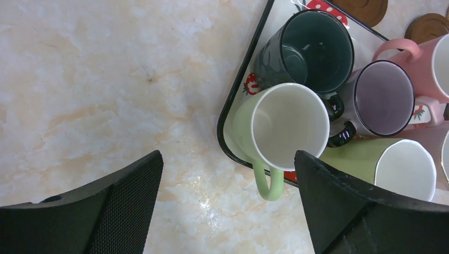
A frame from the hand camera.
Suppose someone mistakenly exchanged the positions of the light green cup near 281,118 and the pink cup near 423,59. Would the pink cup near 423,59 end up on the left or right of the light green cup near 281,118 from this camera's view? left
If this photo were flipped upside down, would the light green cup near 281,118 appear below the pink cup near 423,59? no
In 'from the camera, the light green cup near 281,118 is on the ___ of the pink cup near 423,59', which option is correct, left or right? left
